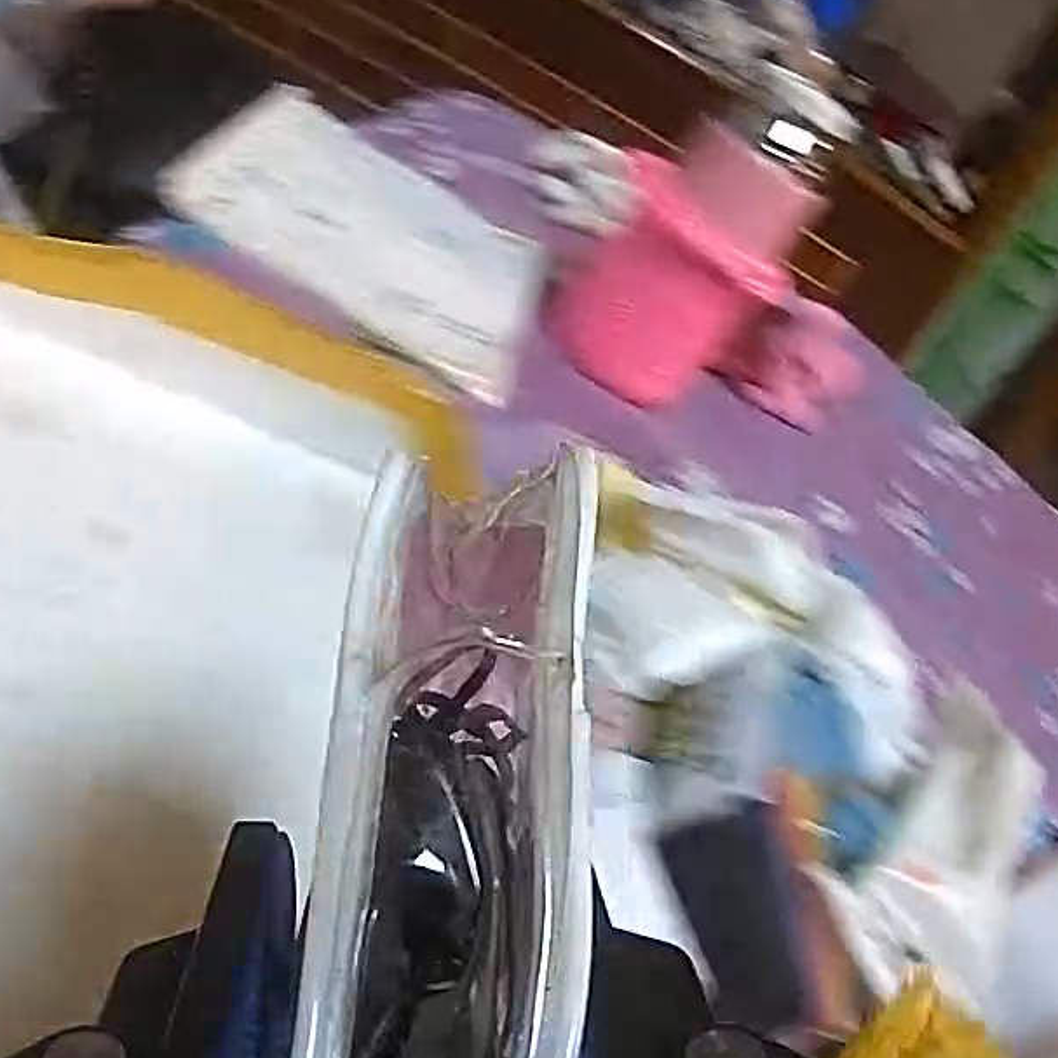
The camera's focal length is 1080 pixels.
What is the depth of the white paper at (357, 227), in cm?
50.4
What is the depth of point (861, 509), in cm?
57.9
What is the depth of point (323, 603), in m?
0.304
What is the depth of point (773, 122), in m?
0.439
